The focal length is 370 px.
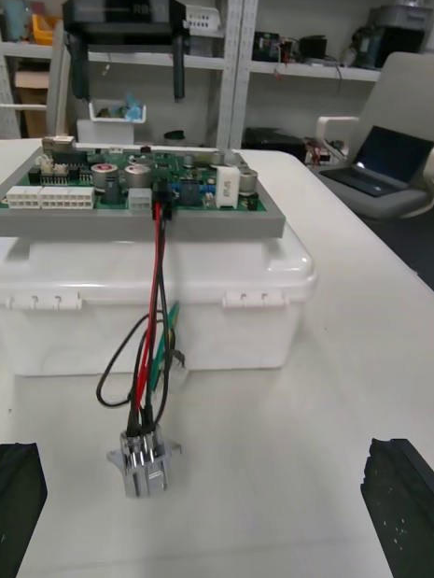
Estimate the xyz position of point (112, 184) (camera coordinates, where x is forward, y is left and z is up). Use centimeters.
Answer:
(24.4, 7.0, 7.0)

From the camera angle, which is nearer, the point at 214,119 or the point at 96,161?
the point at 96,161

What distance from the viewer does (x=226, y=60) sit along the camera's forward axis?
2.385 m

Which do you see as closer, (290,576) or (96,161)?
(290,576)

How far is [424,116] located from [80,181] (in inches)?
67.60

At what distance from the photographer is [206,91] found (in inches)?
103.95

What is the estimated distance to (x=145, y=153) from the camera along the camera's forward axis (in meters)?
0.329

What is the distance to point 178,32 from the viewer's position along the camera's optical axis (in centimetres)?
34.4

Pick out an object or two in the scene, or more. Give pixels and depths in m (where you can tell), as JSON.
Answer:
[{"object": "board", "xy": [105, 188], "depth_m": 0.244}, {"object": "plug", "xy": [161, 193], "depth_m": 0.231}, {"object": "socket", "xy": [143, 458], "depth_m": 0.205}, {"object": "wires", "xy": [154, 308]}]

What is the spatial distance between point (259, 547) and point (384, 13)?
3.081 meters

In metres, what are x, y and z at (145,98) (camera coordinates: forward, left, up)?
(2.584, 0.512, 1.359)

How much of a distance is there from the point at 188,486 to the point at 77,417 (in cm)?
9.7

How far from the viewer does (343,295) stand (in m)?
0.442

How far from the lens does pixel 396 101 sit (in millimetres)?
1636

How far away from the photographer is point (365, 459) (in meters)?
0.262

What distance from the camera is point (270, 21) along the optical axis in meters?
2.513

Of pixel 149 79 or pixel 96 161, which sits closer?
pixel 96 161

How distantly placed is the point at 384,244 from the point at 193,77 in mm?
2484
